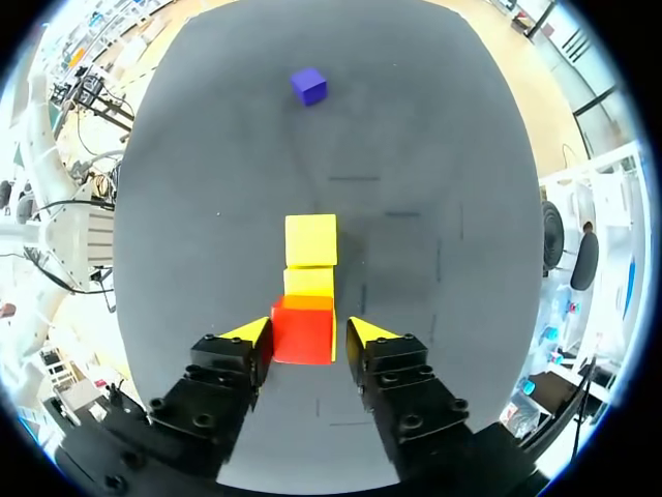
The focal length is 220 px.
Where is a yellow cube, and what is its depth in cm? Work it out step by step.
Pixel: (308, 233)
Edges: (311, 215), (311, 265)
Size in the image = 265 - 215 = 50 px
Real size ≈ 2.9 cm
Depth = focal length × real size / size in the image = 220 × 2.9 / 50 = 12.8 cm
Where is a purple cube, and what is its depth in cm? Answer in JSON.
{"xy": [308, 83], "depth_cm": 19.2}
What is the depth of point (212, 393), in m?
0.051
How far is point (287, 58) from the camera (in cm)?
22.4
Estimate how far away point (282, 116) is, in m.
0.223
